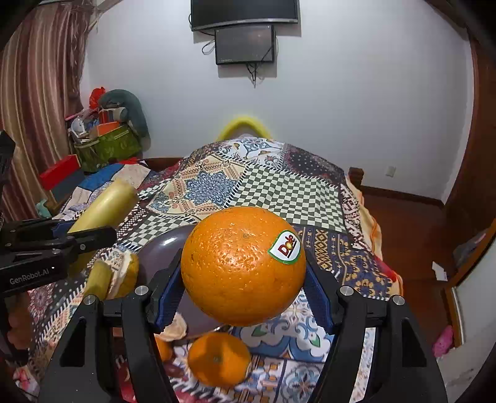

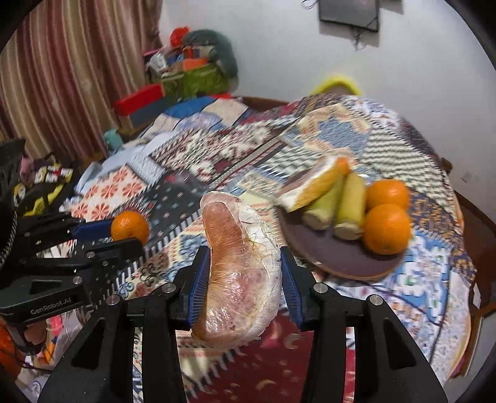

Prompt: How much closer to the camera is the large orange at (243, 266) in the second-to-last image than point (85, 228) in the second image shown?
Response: 0.052 m

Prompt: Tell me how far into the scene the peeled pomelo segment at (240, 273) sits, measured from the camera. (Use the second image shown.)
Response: About 0.099 m

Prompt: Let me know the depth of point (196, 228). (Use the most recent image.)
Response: About 0.231 m

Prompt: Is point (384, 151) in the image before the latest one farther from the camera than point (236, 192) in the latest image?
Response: Yes

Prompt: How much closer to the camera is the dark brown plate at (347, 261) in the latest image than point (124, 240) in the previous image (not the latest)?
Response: 0.123 m

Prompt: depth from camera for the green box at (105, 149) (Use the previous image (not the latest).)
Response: About 1.184 m

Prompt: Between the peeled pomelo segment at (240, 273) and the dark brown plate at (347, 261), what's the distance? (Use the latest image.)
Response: About 0.149 m

